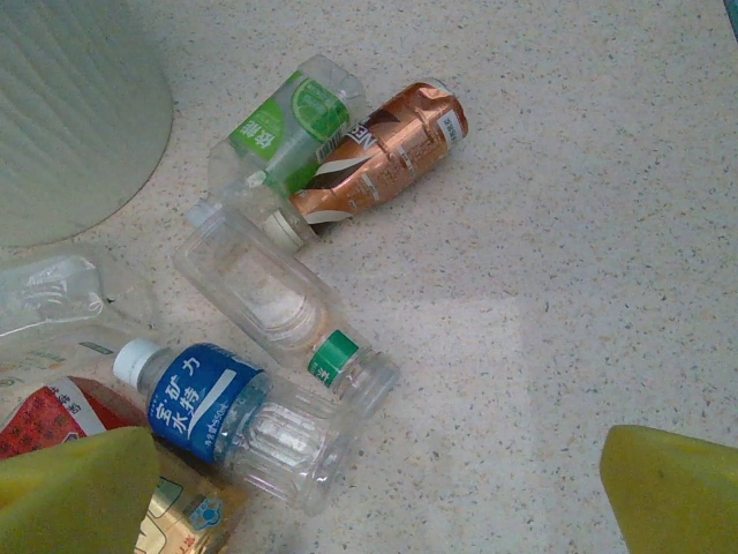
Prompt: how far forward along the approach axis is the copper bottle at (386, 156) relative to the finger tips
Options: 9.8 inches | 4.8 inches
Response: 9.8 inches

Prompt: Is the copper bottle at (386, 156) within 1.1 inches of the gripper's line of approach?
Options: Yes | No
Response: Yes

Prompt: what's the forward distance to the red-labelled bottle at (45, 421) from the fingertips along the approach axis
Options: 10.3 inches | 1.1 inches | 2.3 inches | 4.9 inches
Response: 4.9 inches

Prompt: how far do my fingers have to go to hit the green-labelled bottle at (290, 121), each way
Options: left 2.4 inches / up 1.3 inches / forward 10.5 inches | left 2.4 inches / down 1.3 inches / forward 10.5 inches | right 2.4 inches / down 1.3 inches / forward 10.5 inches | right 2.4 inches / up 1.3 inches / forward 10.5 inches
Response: left 2.4 inches / up 1.3 inches / forward 10.5 inches

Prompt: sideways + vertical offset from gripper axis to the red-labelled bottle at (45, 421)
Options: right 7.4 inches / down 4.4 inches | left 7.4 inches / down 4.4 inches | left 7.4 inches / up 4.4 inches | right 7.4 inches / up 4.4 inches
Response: left 7.4 inches / down 4.4 inches

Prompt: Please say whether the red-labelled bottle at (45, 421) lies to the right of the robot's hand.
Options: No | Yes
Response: No

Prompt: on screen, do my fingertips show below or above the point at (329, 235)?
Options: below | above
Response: below

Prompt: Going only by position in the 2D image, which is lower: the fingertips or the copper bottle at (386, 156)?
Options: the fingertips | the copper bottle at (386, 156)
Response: the fingertips

